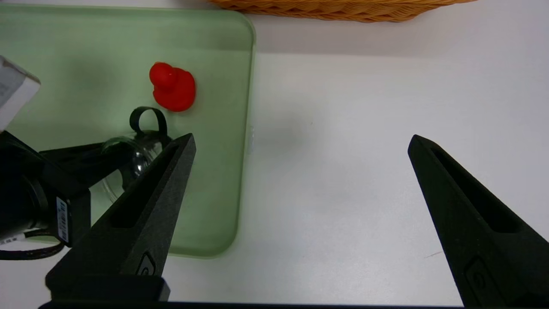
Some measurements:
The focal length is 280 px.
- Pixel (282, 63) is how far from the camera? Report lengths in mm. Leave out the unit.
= 314
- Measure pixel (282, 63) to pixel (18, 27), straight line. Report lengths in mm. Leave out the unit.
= 324
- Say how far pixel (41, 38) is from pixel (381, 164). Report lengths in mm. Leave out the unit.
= 423
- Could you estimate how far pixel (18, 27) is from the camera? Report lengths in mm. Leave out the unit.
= 335
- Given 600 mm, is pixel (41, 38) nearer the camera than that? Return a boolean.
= True
